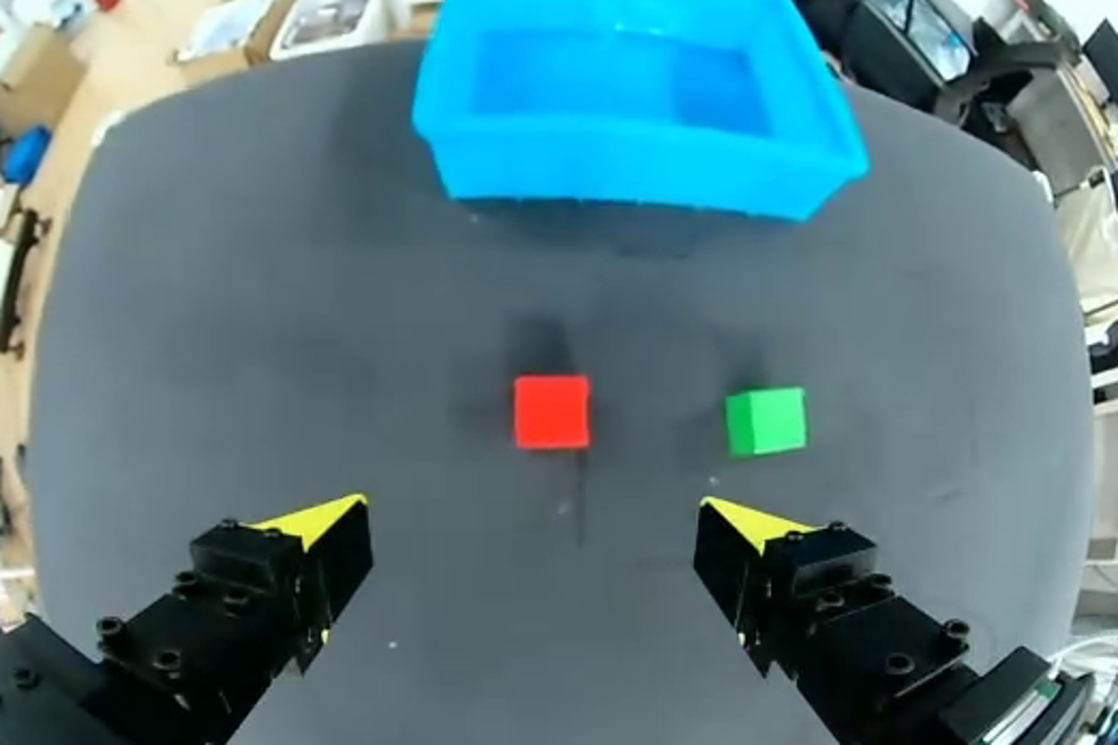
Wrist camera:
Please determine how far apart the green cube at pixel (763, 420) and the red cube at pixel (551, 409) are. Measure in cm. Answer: 10.0 cm
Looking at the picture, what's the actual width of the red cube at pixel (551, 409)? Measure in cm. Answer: 3.3 cm
